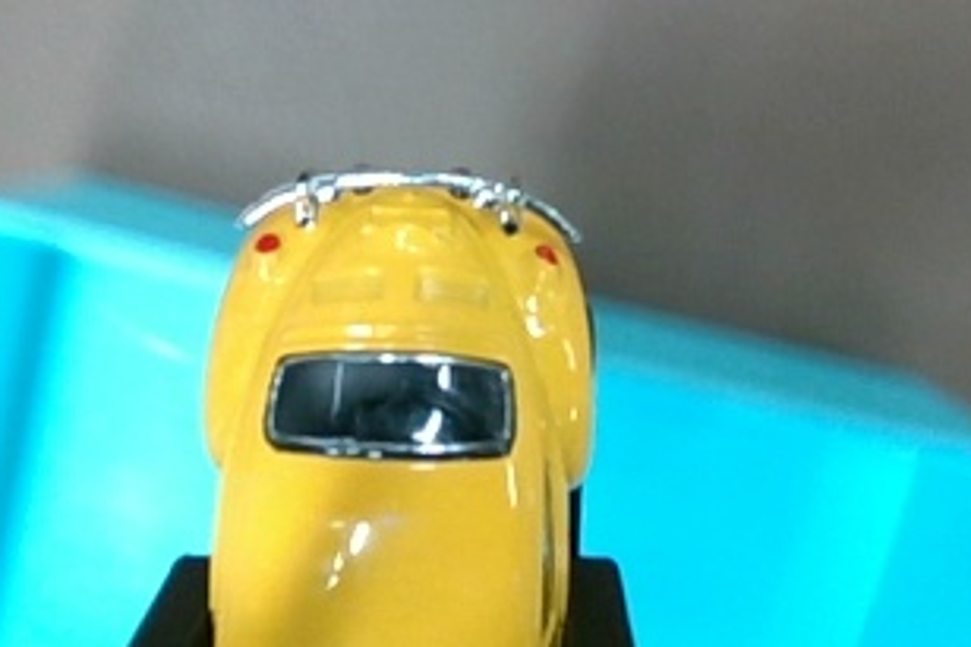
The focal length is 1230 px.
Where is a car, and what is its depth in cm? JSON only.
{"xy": [401, 355], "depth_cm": 13.9}
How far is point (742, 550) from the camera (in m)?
0.409
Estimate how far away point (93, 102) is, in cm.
39.0
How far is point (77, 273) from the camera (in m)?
0.396
